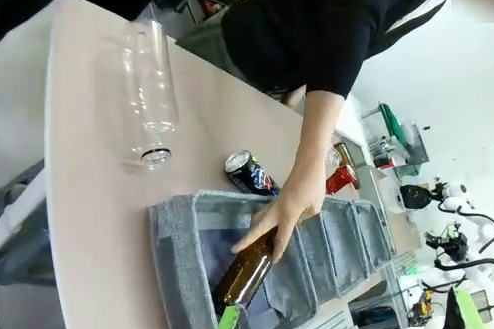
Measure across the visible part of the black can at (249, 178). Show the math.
Actual size ~ 5.8 cm
Endpoints: (237, 188), (261, 169)
Apparent size = sqrt((261 - 237)**2 + (188 - 169)**2) = 31 px
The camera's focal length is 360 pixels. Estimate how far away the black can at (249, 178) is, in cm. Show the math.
Depth = focal length * actual size / apparent size = 360 * 5.8 / 31 = 67.4 cm
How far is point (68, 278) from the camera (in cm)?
34.1
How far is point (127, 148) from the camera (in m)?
0.474
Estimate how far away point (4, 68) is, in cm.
103.8
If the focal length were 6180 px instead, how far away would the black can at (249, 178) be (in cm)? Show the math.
Depth = focal length * actual size / apparent size = 6180 * 5.8 / 31 = 1156.3 cm
